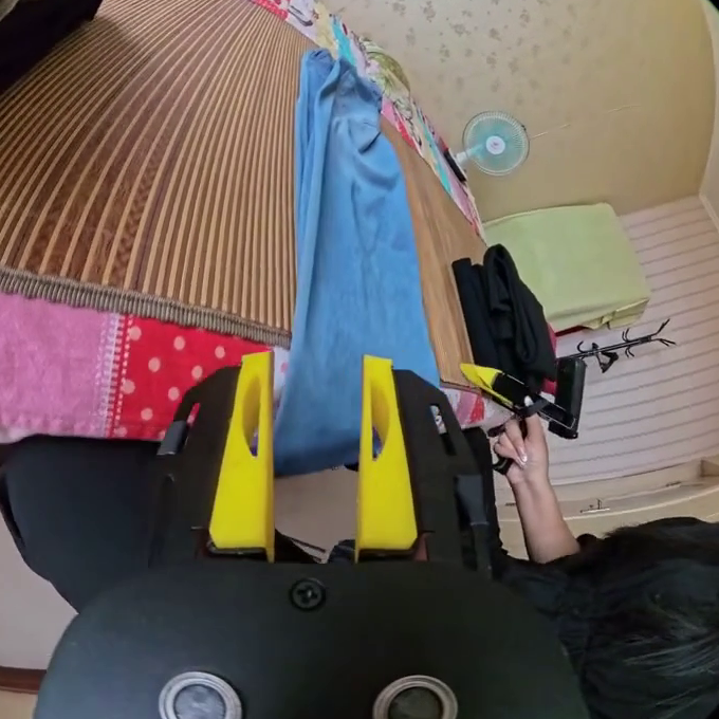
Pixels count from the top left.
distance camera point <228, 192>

Approximately 23.4 cm.

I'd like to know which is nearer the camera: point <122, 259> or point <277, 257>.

Point <122, 259> is nearer the lens.

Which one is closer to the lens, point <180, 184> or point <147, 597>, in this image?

It's point <147, 597>.

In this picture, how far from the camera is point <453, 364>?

Around 62.3 cm.

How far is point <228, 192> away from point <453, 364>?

That's roughly 52.8 cm.

